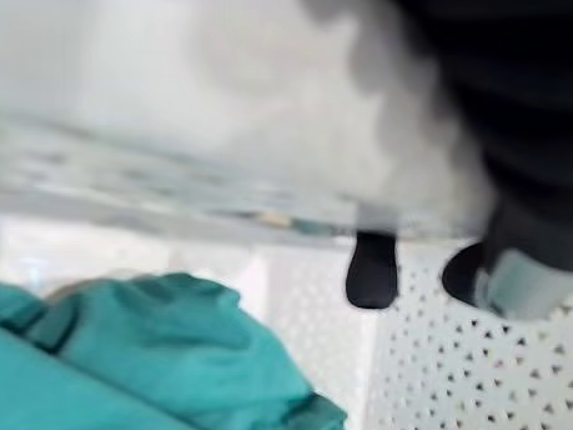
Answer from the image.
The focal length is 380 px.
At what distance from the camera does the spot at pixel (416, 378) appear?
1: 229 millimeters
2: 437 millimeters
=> 1: 229 millimeters
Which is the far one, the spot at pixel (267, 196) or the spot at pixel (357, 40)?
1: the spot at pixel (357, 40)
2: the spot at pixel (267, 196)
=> 2: the spot at pixel (267, 196)
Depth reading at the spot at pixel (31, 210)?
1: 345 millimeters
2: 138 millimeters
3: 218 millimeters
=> 2: 138 millimeters
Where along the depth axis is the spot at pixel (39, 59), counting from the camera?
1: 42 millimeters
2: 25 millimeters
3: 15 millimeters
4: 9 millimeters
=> 1: 42 millimeters
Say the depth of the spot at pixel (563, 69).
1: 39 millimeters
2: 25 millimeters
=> 1: 39 millimeters
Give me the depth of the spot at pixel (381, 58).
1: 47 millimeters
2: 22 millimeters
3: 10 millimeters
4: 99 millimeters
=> 1: 47 millimeters
